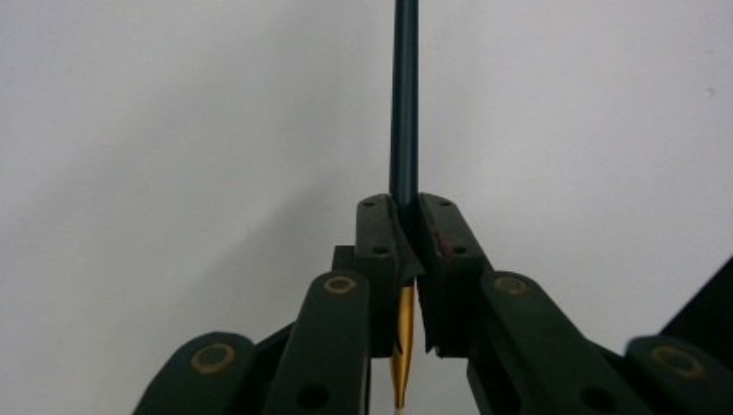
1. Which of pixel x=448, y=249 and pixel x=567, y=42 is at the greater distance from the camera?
Pixel x=567, y=42.
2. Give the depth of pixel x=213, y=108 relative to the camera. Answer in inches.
5.8 inches.
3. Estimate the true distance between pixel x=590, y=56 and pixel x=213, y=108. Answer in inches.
6.1 inches.
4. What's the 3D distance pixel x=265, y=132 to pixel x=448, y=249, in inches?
3.9 inches.
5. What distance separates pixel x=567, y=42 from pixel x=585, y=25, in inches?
0.4 inches.
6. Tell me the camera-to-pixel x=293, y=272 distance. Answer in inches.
5.9 inches.
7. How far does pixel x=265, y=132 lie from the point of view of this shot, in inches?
5.8 inches.
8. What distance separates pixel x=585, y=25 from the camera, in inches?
6.1 inches.
